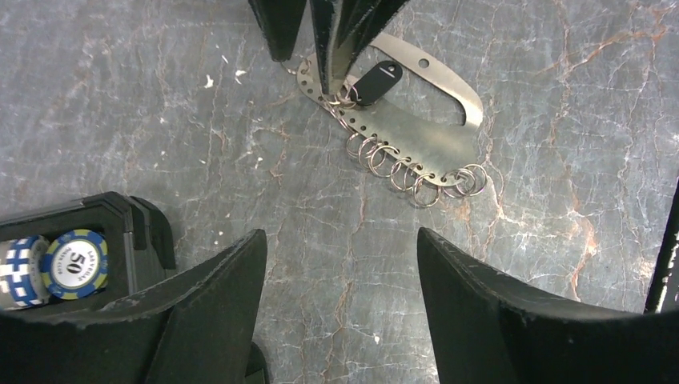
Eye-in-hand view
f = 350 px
Q: Point (x=332, y=115): how much farther than point (x=451, y=274), in cm? Just the number.
A: 15.8
Q: Point (x=483, y=99): how much farther than point (x=259, y=270), in cm? Just the number.
A: 12.2
Q: Point (x=165, y=98): how much farther than point (x=524, y=361), in cm? Just the number.
A: 20.6
Q: From point (x=524, y=361), how far is point (x=483, y=99), in cm? Just the number.
A: 23.3
